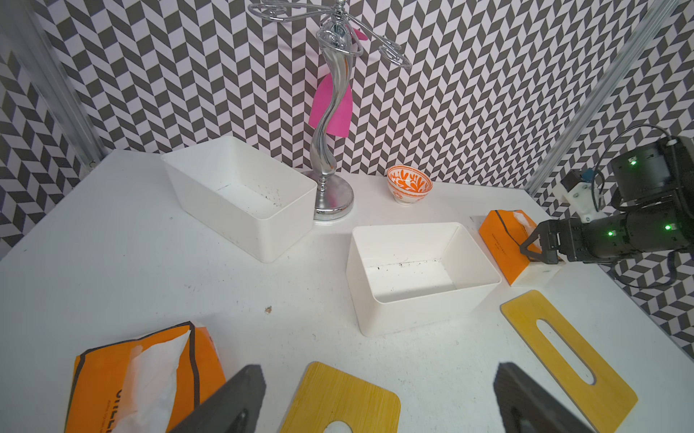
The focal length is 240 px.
[INFO] viewer distance to pixel (277, 410): 278 millimetres.
[INFO] camera depth of the yellow lid at (340, 401): 296 millimetres.
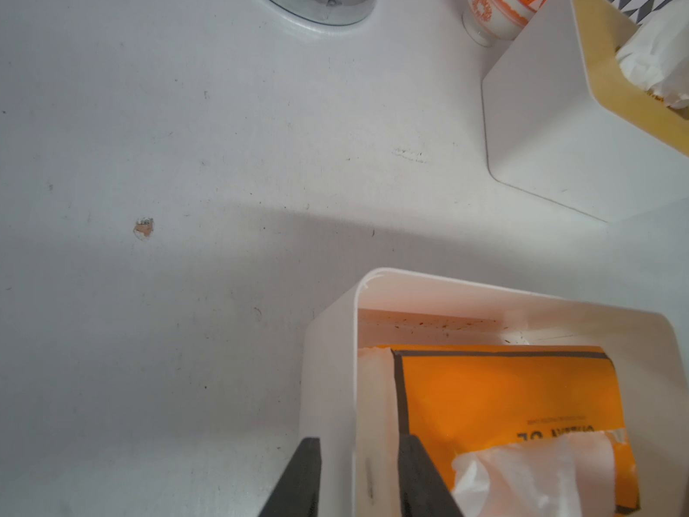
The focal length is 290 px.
[INFO] viewer distance to the loose white tissue at (536, 472): 105 millimetres.
[INFO] camera depth of the orange tissue pack at (503, 391): 131 millimetres.
